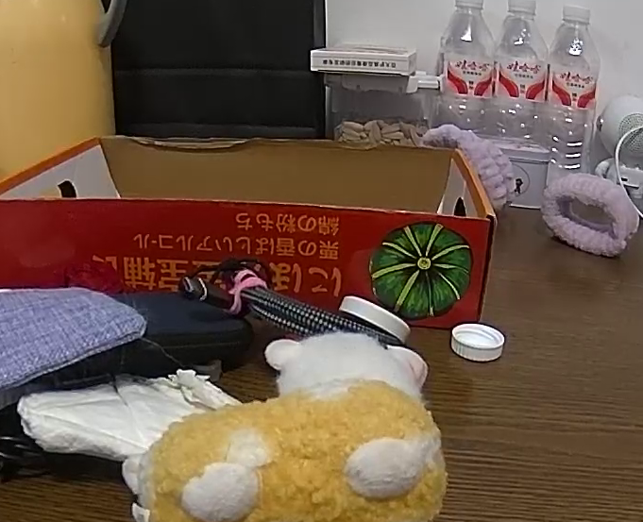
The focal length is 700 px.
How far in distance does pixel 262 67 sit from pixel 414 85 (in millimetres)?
163

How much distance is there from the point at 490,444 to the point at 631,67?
0.66 m

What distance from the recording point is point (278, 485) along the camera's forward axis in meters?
0.21

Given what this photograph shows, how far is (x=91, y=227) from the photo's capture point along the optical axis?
1.362 feet

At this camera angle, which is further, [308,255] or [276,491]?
[308,255]

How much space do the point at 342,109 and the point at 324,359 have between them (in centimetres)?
50.7

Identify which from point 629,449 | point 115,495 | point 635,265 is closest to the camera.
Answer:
point 115,495

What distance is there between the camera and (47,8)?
604mm

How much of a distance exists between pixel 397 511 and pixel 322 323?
4.76 inches

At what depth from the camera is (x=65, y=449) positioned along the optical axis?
0.24 m

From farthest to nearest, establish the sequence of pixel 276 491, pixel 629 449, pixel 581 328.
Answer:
pixel 581 328
pixel 629 449
pixel 276 491

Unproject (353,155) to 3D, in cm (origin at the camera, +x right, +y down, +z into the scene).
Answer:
(2.9, -9.3, 61.4)

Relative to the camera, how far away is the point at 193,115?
76.6 cm

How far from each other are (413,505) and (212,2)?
0.65 metres

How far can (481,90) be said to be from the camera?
77.8cm

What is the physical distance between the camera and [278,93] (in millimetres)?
742

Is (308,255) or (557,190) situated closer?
(308,255)

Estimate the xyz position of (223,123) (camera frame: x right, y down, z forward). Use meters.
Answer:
(-0.105, -0.154, 0.762)

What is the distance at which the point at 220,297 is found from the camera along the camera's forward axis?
348 mm

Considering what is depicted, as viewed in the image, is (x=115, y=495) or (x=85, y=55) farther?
(x=85, y=55)

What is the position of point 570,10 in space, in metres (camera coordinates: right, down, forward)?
(0.295, -0.302, 0.756)

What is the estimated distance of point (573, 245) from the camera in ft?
1.99

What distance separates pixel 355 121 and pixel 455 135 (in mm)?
127
